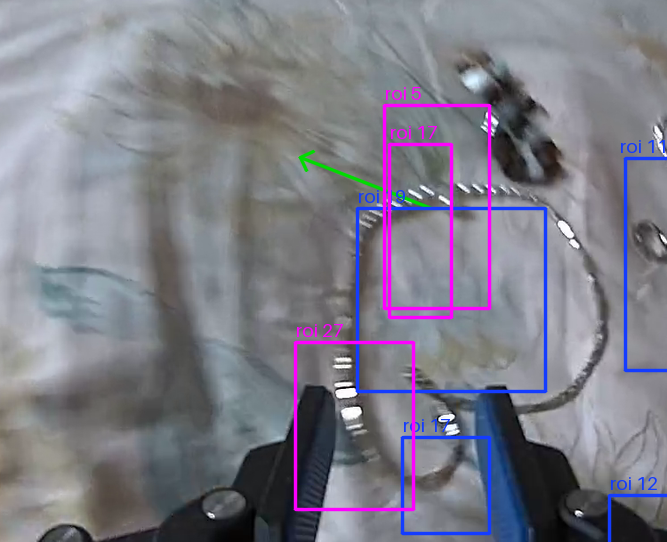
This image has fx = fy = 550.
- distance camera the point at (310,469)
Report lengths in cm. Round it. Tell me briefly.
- Estimated at 9cm.
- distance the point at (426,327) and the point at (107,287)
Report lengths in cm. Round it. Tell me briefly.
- 11cm or so.
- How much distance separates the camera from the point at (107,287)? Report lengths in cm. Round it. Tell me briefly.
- Maybe 16cm.
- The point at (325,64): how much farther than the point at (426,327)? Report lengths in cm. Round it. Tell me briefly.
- 5cm more distance.
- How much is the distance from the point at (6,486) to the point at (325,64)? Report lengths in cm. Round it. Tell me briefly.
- Estimated: 21cm.
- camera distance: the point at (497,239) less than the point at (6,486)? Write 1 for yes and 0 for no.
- 0
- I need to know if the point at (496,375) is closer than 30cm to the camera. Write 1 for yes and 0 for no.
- 1
